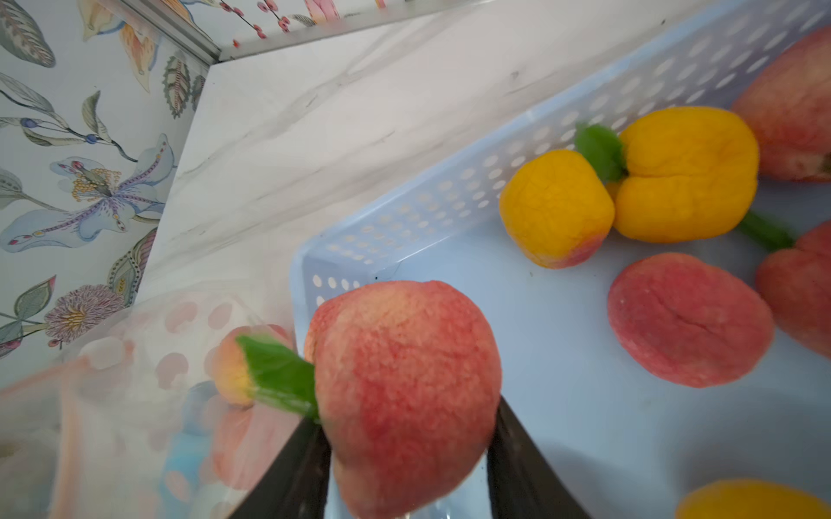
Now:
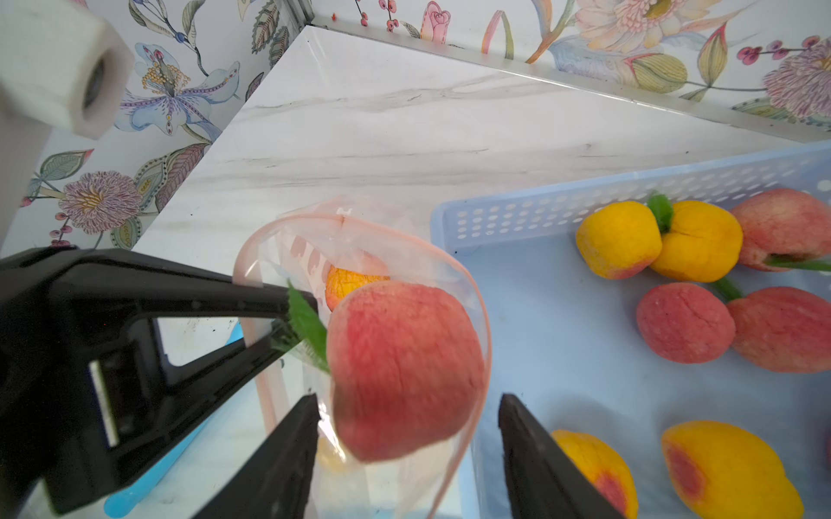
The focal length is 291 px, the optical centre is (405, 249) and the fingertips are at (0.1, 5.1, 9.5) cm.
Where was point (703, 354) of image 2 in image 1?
[714, 376]
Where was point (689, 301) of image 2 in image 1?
[664, 296]
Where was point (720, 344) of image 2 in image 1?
[740, 357]
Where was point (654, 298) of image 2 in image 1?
[619, 293]
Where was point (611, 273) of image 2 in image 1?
[551, 264]
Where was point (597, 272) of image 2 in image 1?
[539, 264]
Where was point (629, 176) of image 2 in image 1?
[522, 121]
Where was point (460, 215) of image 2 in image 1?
[333, 248]
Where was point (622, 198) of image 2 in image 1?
[540, 148]
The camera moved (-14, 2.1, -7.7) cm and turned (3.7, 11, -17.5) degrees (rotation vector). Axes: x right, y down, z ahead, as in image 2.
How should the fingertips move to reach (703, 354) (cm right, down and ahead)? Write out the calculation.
In image 1: (714, 376)
Lens distortion: small
Without the rotation = (714, 376) rotated by (-3.7, -11, 17.5) degrees = (577, 448)
Shift in x = 577 - 703 = -126 px
Pixels from centre = 577 - 405 = 172 px
Depth = (focal length * move right - pixels from centre * move ahead) / shift = (291 * (-14) - 172 * (-7.7)) / (-126) = (-4074 - (-1324.4)) / (-126) = -2749.6 / (-126) = 21.8 cm
Right of the camera ~ 22.4 cm
Down from the camera ~ 7.4 cm
Offset = (right, down, depth) - fingertips = (22.4, 7.4, 21.8) - (0.1, 5.1, 9.5) = (22.3, 2.3, 12.3) cm
If I closed now, would that point be between the fingertips? no
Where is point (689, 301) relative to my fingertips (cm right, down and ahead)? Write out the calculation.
In image 1: (664, 296)
Lens distortion: small
Without the rotation = (664, 296) rotated by (-3.7, -11, 17.5) degrees = (557, 368)
Shift in x = 557 - 689 = -132 px
Pixels from centre = 557 - 405 = 152 px
Depth = (focal length * move right - pixels from centre * move ahead) / shift = (291 * (-14) - 152 * (-7.7)) / (-132) = (-4074 - (-1170.4)) / (-132) = -2903.6 / (-132) = 22.0 cm
Right of the camera ~ 21.5 cm
Down from the camera ~ 3.7 cm
Offset = (right, down, depth) - fingertips = (21.5, 3.7, 22.0) - (0.1, 5.1, 9.5) = (21.4, -1.4, 12.5) cm
If I closed now, would that point be between the fingertips? no
